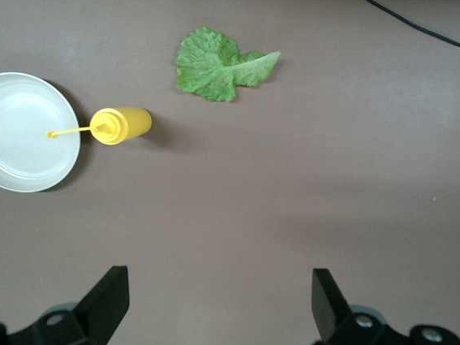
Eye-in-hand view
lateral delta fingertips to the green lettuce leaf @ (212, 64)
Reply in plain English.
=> Looks like 37 millimeters left.
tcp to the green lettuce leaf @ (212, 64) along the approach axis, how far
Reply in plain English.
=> About 371 millimeters, forward only.
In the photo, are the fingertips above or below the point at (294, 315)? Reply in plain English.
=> In the photo, the fingertips are above the point at (294, 315).
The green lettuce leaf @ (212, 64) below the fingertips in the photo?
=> No.
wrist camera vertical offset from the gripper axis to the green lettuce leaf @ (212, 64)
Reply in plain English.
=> Should be 176 millimeters up.
